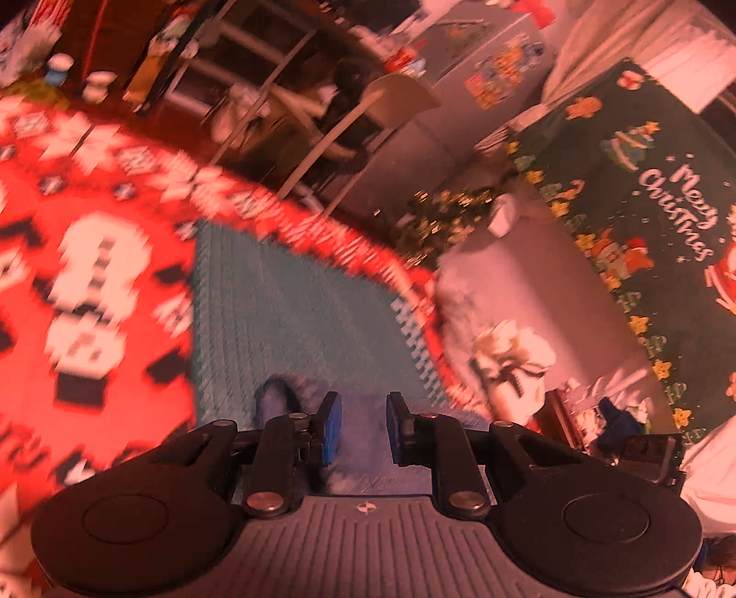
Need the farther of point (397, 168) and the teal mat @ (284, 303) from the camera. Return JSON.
{"estimate": "point (397, 168)"}
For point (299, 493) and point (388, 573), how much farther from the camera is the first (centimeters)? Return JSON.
{"estimate_cm": 2.1}
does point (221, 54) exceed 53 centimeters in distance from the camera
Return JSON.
{"estimate": true}
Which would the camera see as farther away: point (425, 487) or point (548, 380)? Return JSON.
{"estimate": "point (548, 380)"}
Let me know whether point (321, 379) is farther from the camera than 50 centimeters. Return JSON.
{"estimate": false}
